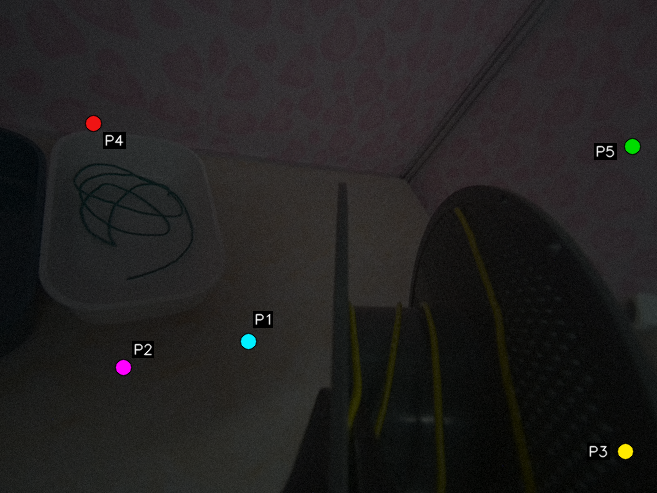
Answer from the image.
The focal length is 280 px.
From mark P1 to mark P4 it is four hundred nine millimetres.
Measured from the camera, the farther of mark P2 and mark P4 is mark P4.
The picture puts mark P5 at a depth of five hundred one millimetres.
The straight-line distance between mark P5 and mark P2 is eight hundred sixty-nine millimetres.
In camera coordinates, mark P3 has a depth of sixty-two millimetres.
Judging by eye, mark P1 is three hundred seventy-two millimetres from the camera.
